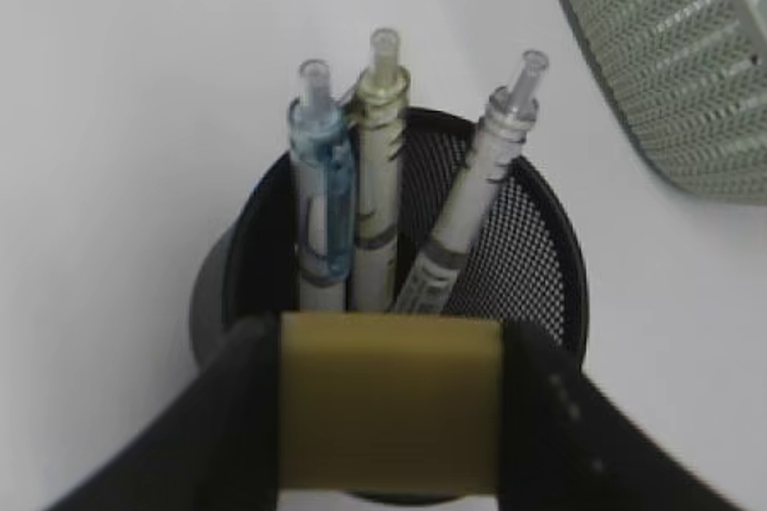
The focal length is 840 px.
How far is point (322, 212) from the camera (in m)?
0.18
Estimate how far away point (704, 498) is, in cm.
7.5
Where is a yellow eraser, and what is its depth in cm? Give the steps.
Location: (387, 404)
Edges: (386, 492), (392, 313)
Size in the image = sqrt((392 - 386)^2 + (492 - 313)^2) = 179 px
Physical size: about 2.3 cm
Depth = focal length * physical size / size in the image = 840 * 2.3 / 179 = 10.8 cm
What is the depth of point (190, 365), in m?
0.26
